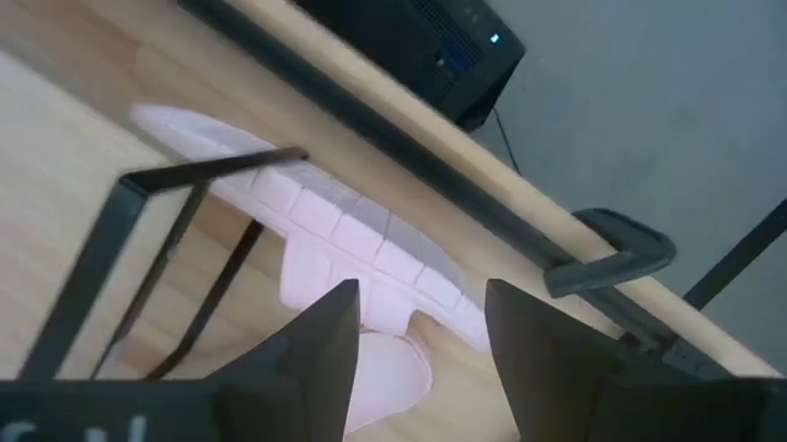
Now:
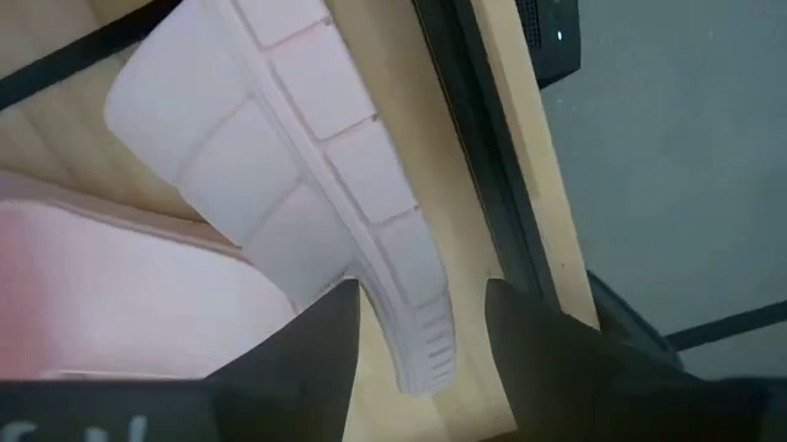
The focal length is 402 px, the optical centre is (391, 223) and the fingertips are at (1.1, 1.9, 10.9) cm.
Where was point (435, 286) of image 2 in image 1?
[455, 293]
